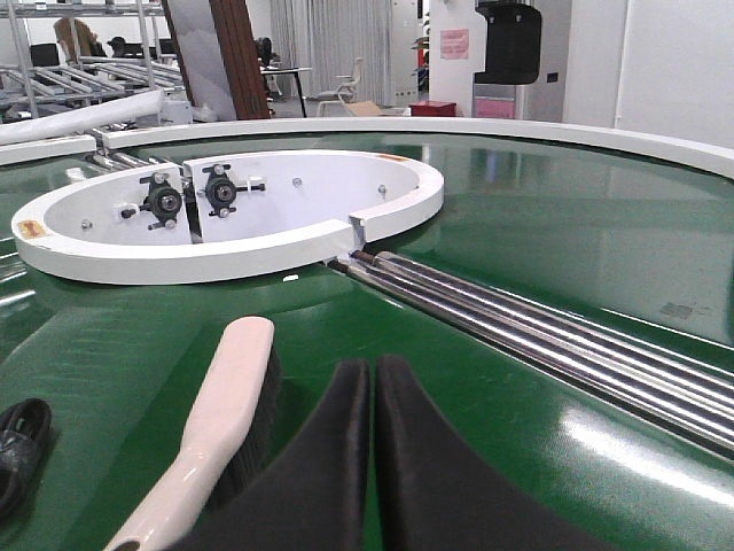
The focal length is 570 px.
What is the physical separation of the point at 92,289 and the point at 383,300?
1.081 feet

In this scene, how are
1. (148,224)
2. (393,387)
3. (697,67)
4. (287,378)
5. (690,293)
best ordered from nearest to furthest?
(393,387) → (287,378) → (690,293) → (148,224) → (697,67)

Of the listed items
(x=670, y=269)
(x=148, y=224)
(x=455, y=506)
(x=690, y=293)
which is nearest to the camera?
(x=455, y=506)

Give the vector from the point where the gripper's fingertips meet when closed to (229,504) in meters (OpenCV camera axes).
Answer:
(-0.016, -0.001, -0.053)

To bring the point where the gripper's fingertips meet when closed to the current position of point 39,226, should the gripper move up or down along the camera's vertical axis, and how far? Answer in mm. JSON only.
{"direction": "up", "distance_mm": 69}

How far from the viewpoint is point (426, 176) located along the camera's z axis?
917 millimetres

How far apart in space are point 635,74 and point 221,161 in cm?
305.2

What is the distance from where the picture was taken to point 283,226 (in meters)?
1.173

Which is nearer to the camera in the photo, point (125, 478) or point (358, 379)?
point (358, 379)

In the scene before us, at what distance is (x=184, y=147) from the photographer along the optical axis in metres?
1.568

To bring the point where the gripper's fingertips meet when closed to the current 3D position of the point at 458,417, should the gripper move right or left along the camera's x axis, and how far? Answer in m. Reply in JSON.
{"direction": "right", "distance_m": 0.063}

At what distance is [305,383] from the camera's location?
0.444 metres

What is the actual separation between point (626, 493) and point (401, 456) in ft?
0.981

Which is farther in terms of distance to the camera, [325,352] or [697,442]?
[325,352]

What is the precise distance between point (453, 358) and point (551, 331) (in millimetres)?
102

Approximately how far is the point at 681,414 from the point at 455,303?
0.229 m

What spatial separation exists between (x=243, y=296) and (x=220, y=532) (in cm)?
55.3

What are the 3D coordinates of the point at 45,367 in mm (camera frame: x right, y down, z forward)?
(-274, 94, 487)

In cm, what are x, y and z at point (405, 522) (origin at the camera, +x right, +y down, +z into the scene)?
(0.4, 3.1, 6.6)

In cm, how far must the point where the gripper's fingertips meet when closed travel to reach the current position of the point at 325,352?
37.3

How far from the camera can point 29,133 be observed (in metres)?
1.757

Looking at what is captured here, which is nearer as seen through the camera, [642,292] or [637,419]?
[637,419]

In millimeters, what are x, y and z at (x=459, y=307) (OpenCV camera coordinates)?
(92, 49, 562)

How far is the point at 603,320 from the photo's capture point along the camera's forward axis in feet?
1.713

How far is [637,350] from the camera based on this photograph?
467 mm

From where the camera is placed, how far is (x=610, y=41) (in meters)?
3.434

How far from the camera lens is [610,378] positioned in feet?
1.418
